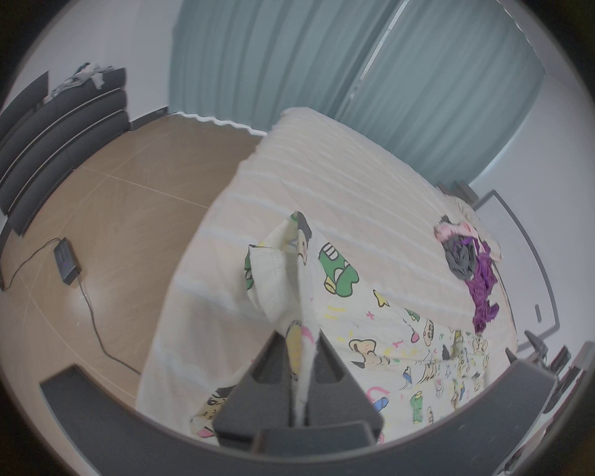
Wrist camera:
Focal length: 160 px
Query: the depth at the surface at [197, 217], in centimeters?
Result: 64.4 centimeters.
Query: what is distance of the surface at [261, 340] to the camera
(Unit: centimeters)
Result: 13.7 centimeters.
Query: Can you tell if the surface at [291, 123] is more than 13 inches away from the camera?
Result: Yes.
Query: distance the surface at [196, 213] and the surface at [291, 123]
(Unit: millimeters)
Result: 558 millimeters.
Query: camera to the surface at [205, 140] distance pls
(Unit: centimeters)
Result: 101.6 centimeters.
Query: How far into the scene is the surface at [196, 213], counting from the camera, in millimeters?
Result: 654 millimeters.
